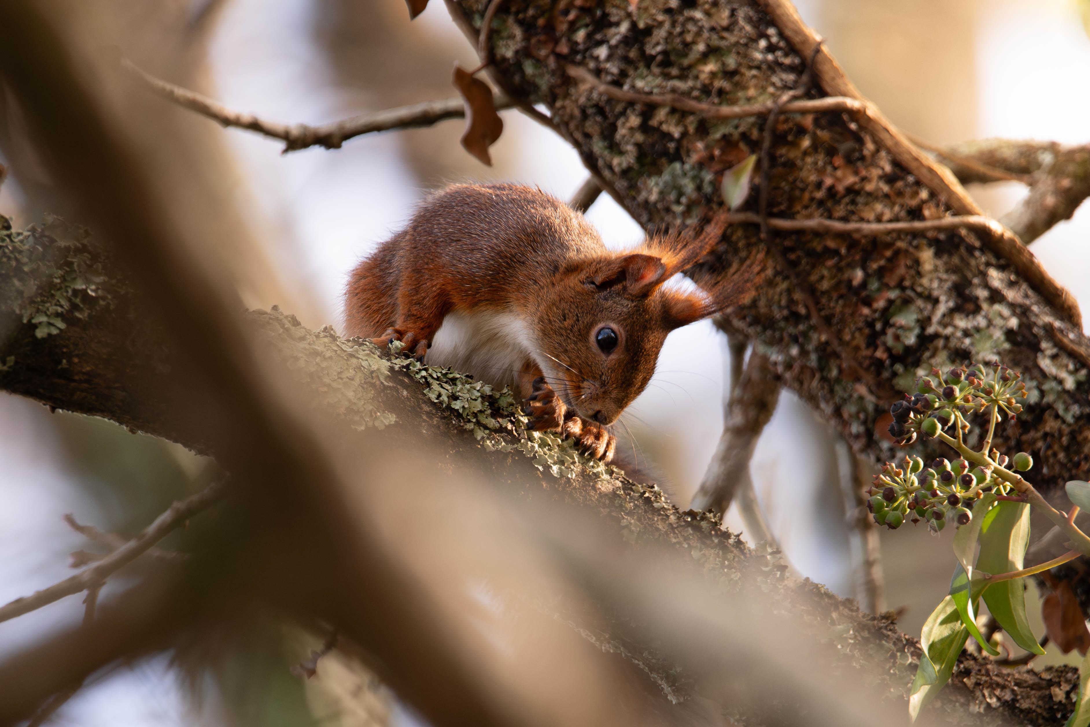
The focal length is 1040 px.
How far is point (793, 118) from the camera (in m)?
0.60
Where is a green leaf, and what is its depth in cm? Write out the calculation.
Pixel: (1006, 560)
Edge pixels: (1001, 502), (1016, 643)
Span in the image = sqrt((1016 - 1001)^2 + (643 - 502)^2) = 142 px
True span: about 5.7 cm
Depth = focal length * true span / span in the image = 1040 * 5.7 / 142 = 41.7 cm
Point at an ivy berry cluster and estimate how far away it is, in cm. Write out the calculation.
Pixel: (945, 475)
Edge pixels: (895, 528), (997, 366)
Span in the image = sqrt((997 - 895)^2 + (528 - 366)^2) = 191 px
True span: about 7.9 cm
Depth = focal length * true span / span in the image = 1040 * 7.9 / 191 = 43.0 cm
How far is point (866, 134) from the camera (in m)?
0.60
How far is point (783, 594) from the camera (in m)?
0.49
